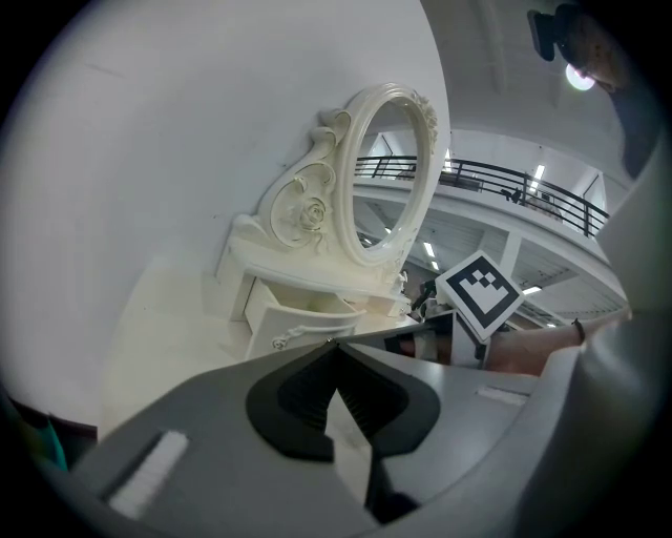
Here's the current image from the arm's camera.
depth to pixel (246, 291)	178 mm.
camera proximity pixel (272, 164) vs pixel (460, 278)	Pixel (460, 278).
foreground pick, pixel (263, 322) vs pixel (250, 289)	Pixel (263, 322).
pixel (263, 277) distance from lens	166 mm.
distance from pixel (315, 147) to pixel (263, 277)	286 mm.
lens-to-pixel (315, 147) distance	279 mm.
